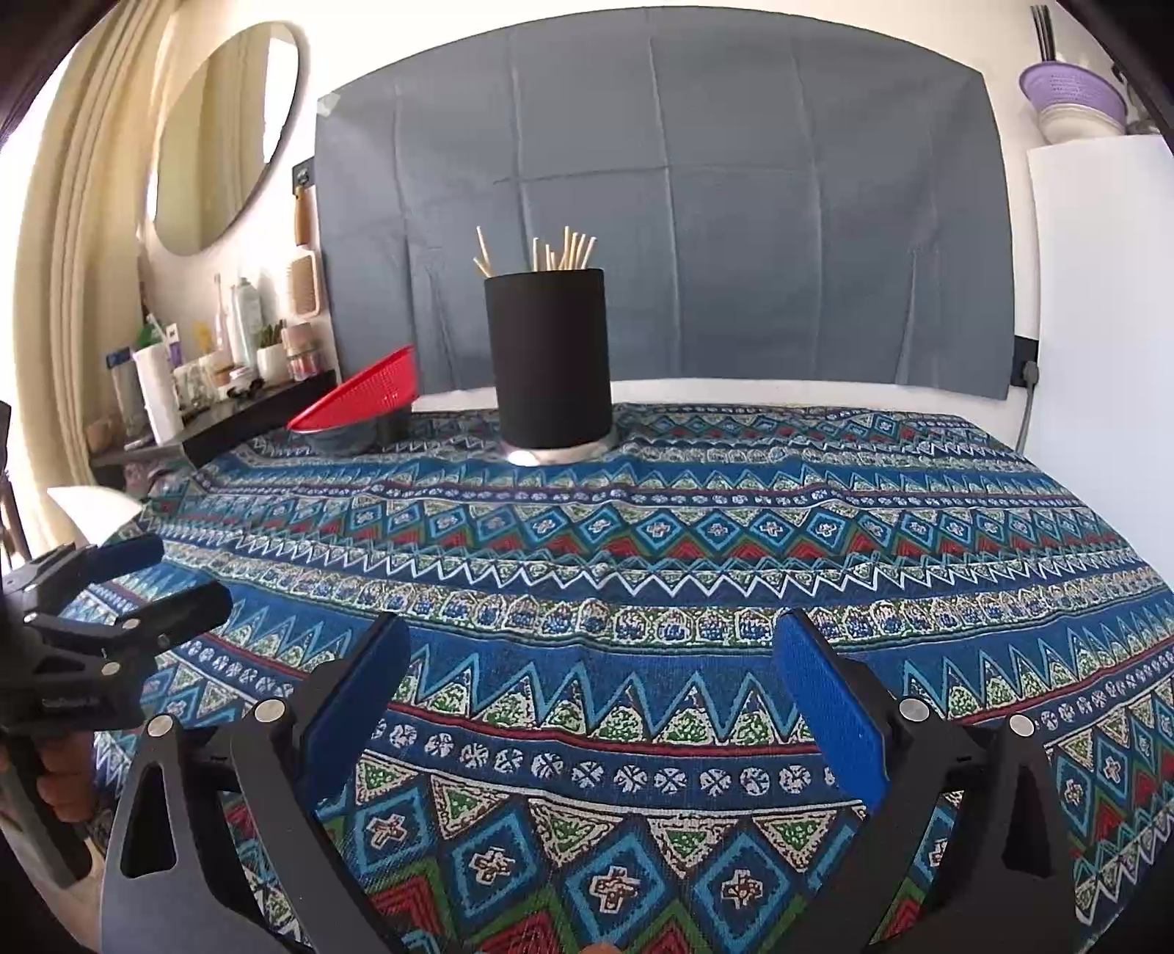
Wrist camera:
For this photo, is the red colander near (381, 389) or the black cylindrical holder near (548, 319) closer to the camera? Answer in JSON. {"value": "black cylindrical holder"}
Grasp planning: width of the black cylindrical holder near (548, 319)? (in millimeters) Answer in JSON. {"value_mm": 101}
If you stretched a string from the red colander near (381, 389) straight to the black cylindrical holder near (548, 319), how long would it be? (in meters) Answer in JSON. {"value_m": 0.206}
